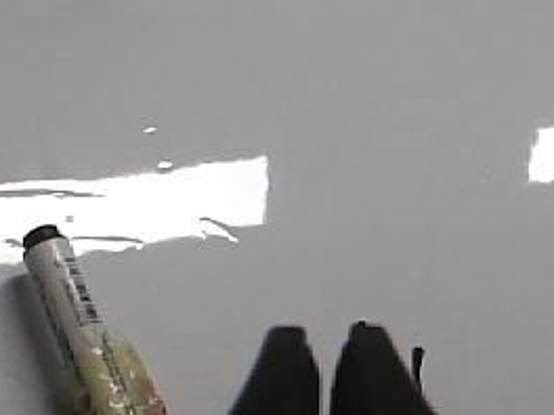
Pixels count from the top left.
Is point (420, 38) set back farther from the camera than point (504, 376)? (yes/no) yes
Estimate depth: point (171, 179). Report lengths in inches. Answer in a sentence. The z-distance from the camera to point (171, 179) is 16.3 inches.
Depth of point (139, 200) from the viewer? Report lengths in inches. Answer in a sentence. The camera depth at point (139, 200) is 15.9 inches.
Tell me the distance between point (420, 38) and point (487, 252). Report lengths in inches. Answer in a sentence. The straight-line distance between point (420, 38) and point (487, 252) is 4.8 inches.
